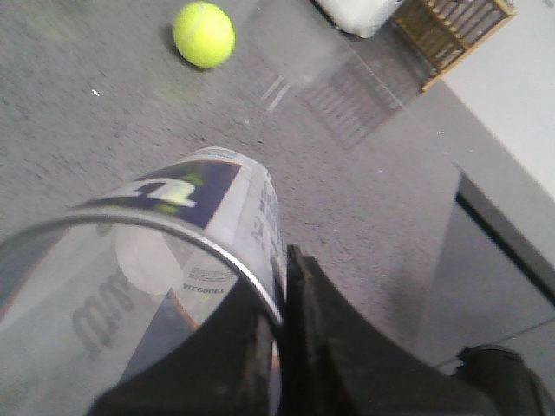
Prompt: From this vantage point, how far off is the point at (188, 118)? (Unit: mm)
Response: 437 mm, roughly.

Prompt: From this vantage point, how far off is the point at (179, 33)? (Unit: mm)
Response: 467 mm, roughly.

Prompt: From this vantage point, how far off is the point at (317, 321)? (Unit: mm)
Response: 81 mm, roughly.

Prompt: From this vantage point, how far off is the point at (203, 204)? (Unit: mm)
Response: 115 mm, roughly.

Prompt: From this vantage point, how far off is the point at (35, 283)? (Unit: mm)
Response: 122 mm, roughly.

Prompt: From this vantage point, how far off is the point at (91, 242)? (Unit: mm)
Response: 145 mm, roughly.

